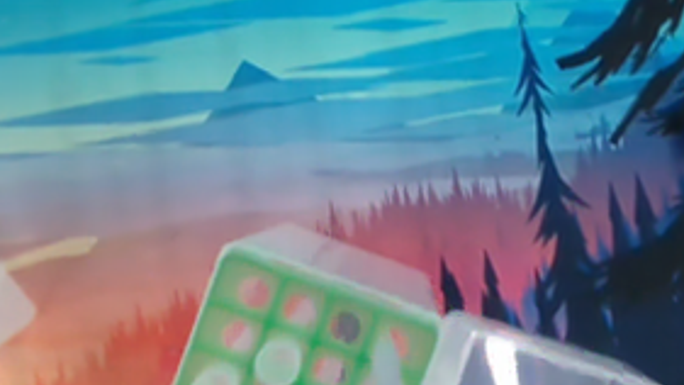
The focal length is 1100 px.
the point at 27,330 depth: 55 centimeters
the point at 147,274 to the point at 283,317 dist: 16 centimeters
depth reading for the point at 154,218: 54 centimeters
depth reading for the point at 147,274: 54 centimeters
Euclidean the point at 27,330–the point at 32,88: 12 centimeters
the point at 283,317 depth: 40 centimeters
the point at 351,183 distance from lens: 53 centimeters
